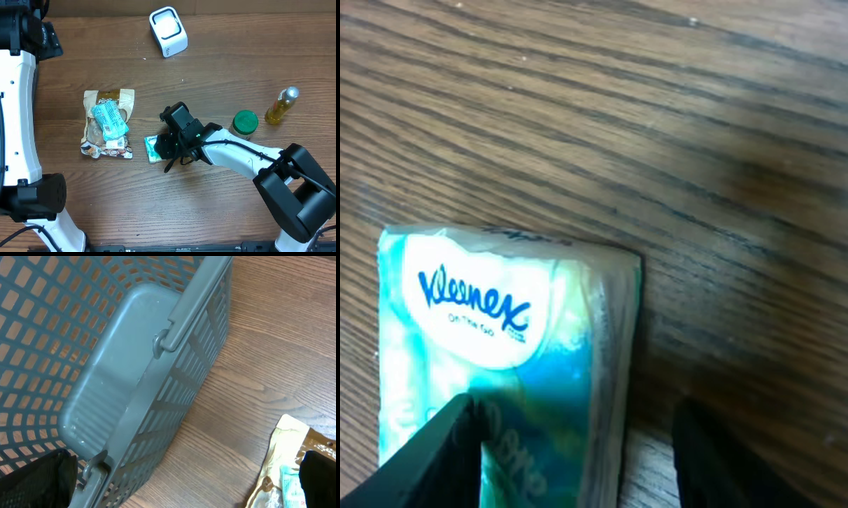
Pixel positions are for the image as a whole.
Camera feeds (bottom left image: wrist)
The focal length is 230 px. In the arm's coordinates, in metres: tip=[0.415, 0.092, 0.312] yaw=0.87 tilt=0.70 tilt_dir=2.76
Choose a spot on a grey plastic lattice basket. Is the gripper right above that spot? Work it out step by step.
Grey plastic lattice basket: at (132, 361)
Spot straight below the gripper: (228, 437)
Error right in the picture ≈ -0.181 m
Error up in the picture ≈ 0.145 m
Picture right, in the arm's axes = (cos(yaw), sin(yaw)) = (cos(0.87), sin(0.87)) = (0.645, 0.764)
Picture up, in the arm's axes = (-sin(yaw), cos(yaw)) = (-0.764, 0.645)
Move = error right × picture right + error up × picture up = -0.181 × (0.645, 0.764) + 0.145 × (-0.764, 0.645) = (-0.228, -0.045) m
Target = tip + move = (0.415, 0.092) + (-0.228, -0.045) = (0.187, 0.047) m
Length of the move = √((-0.228)² + (-0.045)²) = 0.232 m
Lined up (within 0.02 m)? 0.232 ≥ 0.02, so no
